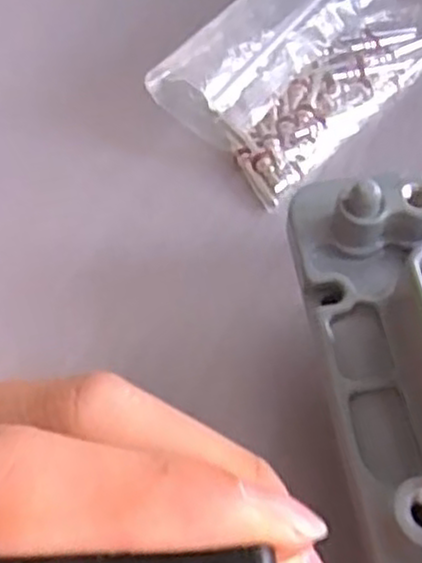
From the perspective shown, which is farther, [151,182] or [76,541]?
[151,182]

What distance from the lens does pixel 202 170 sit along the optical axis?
225mm

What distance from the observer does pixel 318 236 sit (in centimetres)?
16.7

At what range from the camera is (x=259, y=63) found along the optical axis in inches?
8.62

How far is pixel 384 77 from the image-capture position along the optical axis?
240mm

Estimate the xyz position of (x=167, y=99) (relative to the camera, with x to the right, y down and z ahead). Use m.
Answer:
(-0.013, -0.057, 0.226)

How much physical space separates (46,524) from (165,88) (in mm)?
156

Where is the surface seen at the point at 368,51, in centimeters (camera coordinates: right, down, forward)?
(5.4, -7.8, 24.5)

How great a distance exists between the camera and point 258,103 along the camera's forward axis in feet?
0.723

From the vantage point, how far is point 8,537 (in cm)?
9.8

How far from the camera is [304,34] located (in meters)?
0.226

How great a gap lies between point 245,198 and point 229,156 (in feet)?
0.048

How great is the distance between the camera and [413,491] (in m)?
0.129

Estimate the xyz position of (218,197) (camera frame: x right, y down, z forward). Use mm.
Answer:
(2, -26, 222)

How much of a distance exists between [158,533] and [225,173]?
0.144 metres

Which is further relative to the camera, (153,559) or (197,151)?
(197,151)

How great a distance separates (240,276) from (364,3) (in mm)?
104

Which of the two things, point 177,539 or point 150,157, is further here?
point 150,157

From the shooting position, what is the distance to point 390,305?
15.8cm

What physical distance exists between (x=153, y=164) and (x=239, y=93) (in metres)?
0.034
